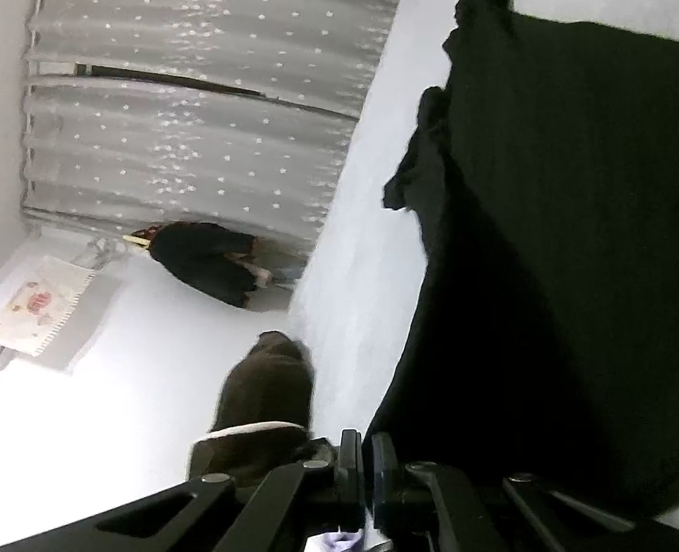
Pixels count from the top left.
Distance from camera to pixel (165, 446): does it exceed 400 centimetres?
Nope
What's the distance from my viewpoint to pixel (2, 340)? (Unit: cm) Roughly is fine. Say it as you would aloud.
Two hundred centimetres
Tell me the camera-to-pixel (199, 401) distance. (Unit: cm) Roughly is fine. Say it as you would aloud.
Two hundred twenty-six centimetres
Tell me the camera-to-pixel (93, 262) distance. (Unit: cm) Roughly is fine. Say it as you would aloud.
Two hundred seventy-eight centimetres
